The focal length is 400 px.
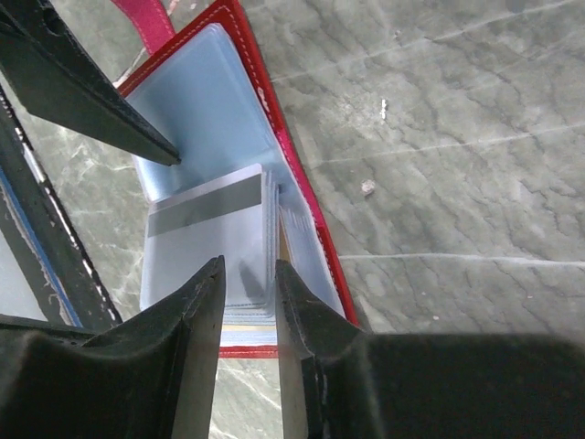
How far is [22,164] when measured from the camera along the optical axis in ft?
1.001

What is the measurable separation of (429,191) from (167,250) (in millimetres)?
118

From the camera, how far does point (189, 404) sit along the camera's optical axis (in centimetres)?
7.9

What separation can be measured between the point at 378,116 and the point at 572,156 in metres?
0.059

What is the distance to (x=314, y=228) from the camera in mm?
167

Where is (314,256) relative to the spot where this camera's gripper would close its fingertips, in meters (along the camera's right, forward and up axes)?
(0.026, 0.020, 0.002)

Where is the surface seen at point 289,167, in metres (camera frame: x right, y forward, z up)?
(-0.002, 0.165, 0.021)

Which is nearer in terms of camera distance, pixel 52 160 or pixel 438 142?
pixel 438 142

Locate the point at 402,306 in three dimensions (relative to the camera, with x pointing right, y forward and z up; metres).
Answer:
(0.043, 0.161, -0.035)

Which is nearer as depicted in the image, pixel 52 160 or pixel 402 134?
pixel 402 134

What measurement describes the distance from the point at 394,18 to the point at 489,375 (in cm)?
12.8

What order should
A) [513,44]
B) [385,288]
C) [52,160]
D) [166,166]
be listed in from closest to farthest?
[513,44] < [385,288] < [166,166] < [52,160]

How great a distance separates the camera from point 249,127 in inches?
6.61

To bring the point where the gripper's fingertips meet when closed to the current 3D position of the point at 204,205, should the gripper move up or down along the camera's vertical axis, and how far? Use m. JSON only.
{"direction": "up", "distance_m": 0.024}

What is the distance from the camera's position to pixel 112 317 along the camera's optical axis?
0.967 ft

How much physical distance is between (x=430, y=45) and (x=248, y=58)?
71 millimetres

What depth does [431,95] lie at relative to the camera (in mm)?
133

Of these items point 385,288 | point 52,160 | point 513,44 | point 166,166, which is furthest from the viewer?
point 52,160

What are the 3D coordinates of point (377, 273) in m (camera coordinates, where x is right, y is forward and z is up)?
(0.034, 0.163, -0.022)

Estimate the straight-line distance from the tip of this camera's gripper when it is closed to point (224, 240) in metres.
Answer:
0.022

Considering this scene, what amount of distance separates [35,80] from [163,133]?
5.9cm

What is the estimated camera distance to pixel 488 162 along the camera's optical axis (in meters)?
0.130

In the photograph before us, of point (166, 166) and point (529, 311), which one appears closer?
point (529, 311)

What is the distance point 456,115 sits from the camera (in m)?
0.131

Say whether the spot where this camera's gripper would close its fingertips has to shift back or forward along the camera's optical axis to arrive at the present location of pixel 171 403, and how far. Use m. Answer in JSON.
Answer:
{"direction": "back", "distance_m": 0.084}

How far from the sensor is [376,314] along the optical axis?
16.9 cm

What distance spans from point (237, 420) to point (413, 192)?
18.5 cm
